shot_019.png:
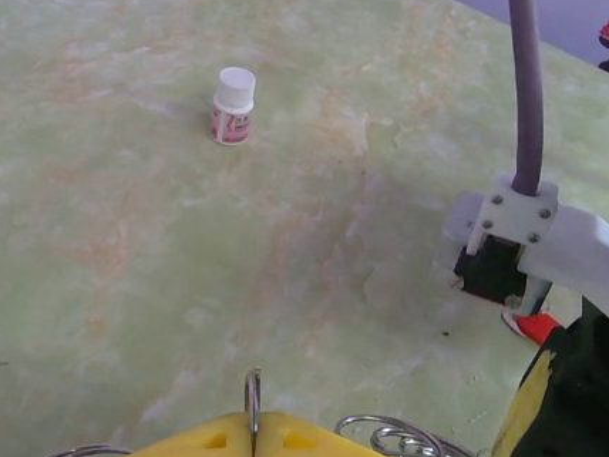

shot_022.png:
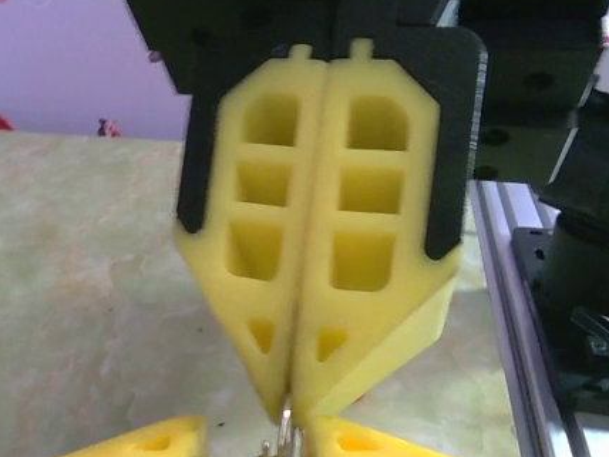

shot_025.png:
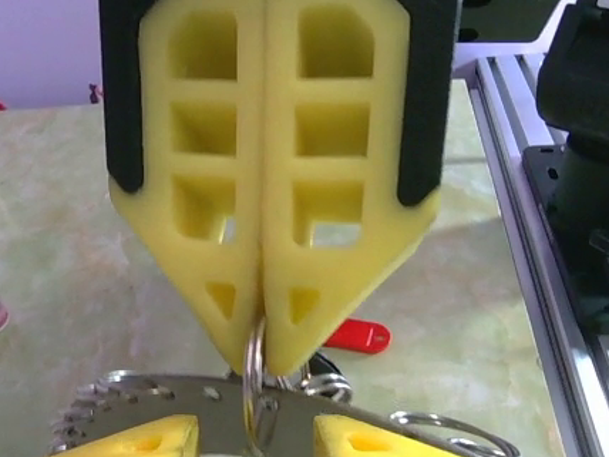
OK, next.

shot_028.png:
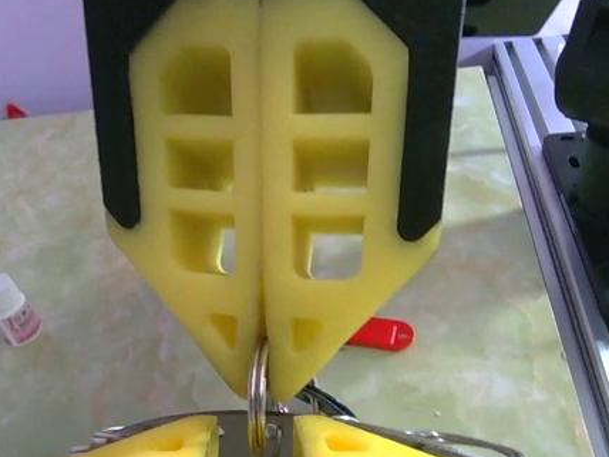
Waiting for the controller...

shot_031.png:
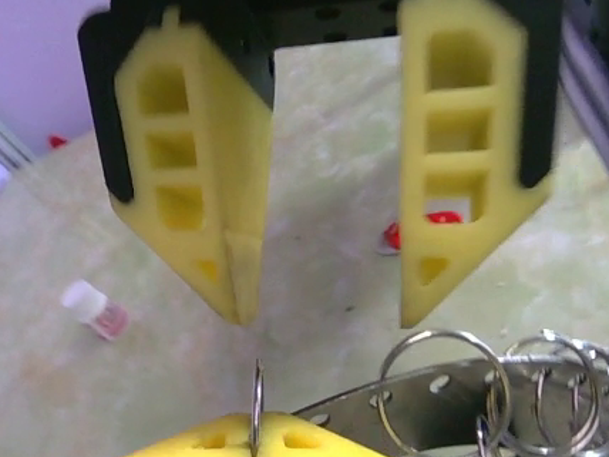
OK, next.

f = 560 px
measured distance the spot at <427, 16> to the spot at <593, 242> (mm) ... 255
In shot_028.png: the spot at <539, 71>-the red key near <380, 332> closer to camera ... red key near <380, 332>
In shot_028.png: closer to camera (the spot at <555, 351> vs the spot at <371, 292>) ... spot at <371, 292>
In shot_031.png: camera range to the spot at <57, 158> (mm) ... 765
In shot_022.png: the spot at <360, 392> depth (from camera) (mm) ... 100
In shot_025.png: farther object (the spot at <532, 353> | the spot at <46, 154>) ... spot at <46, 154>
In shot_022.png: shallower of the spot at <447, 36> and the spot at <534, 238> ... spot at <447, 36>
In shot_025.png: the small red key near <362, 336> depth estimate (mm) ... 342
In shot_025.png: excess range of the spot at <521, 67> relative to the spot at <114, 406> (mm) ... 540
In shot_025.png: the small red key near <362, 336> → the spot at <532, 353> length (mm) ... 95
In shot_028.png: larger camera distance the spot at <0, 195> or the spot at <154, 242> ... spot at <0, 195>
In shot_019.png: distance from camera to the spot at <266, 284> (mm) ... 339
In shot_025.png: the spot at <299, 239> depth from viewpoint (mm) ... 85
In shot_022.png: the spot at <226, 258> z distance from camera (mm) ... 99
